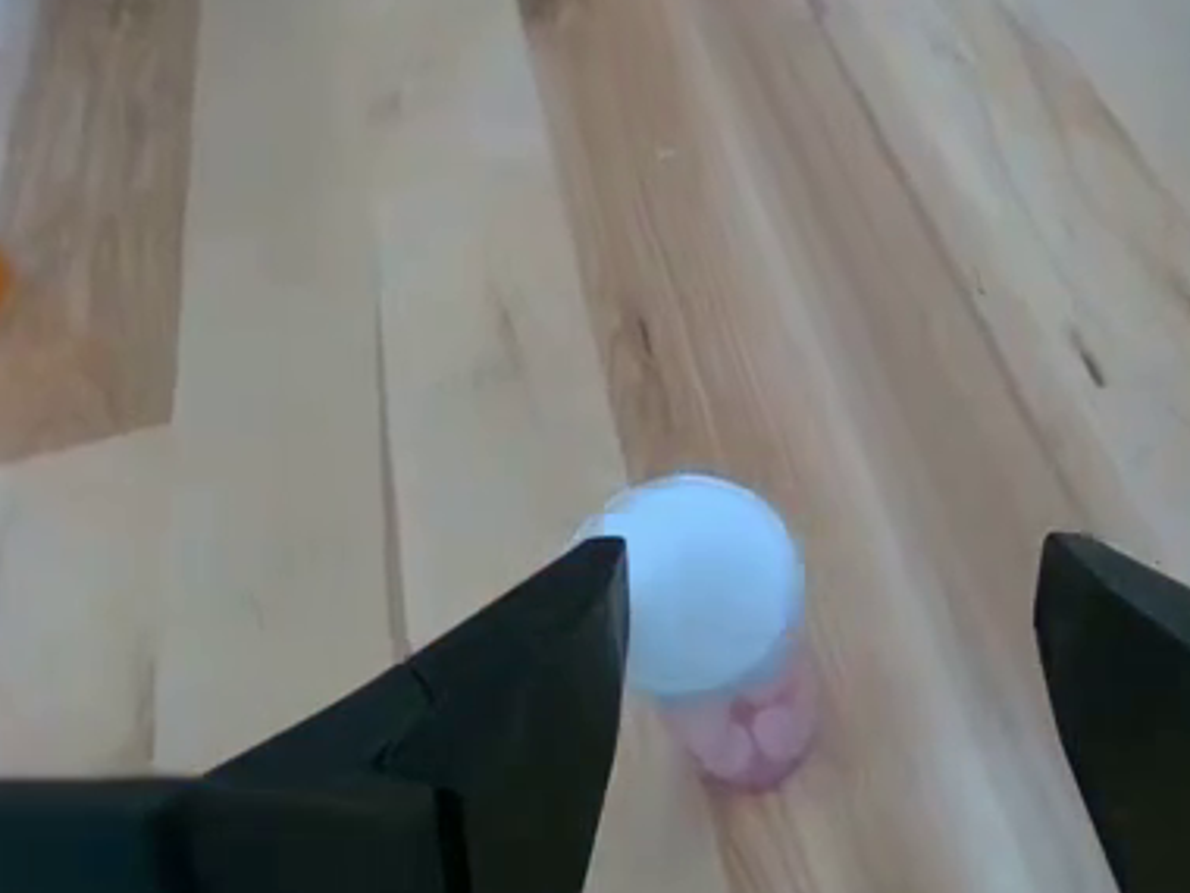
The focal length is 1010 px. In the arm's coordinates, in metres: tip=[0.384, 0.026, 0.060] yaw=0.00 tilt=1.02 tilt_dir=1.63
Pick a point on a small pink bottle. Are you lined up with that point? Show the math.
Small pink bottle: pixel (703, 659)
Where the gripper would land, going straight down: (848, 763)
Error right in the picture ~ -0.016 m
Error up in the picture ~ -0.008 m (measured parallel to the ground, though from here the point appears above the landing spot)
Picture right, in the arm's axes = (cos(yaw), sin(yaw)) = (cos(0.00), sin(0.00)) = (1.000, 0.000)
Picture up, in the arm's axes = (-sin(yaw), cos(yaw)) = (0.000, 1.000)
Move = error right * picture right + error up * picture up = -0.016 * (1.000, 0.000) + (-0.008) * (0.000, 1.000) = (-0.016, -0.008) m
Target = tip + move = (0.384, 0.026) + (-0.016, -0.008) = (0.368, 0.018) m
Distance to move = sqrt((-0.016)**2 + (-0.008)**2) = 0.018 m
Lined up (within 0.02 m)? 0.018 < 0.02, so yes
